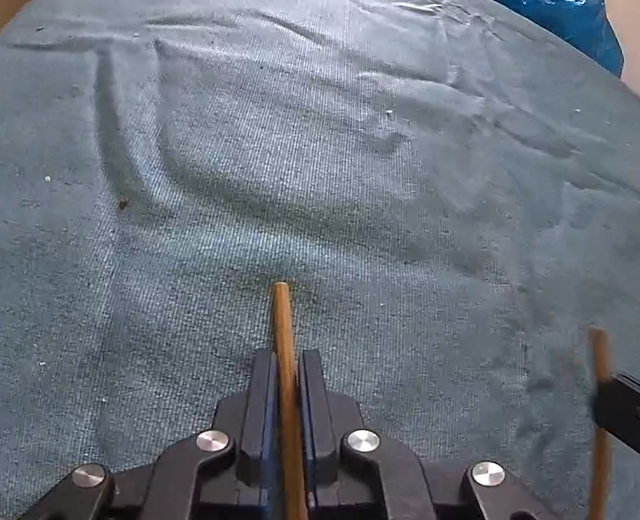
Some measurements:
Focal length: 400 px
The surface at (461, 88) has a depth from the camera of 22.3 cm.
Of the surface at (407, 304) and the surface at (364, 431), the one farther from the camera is the surface at (407, 304).
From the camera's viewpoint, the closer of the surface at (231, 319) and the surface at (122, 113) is the surface at (231, 319).
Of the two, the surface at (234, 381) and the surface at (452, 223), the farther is the surface at (452, 223).
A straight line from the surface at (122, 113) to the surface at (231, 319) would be 10.4 cm long.
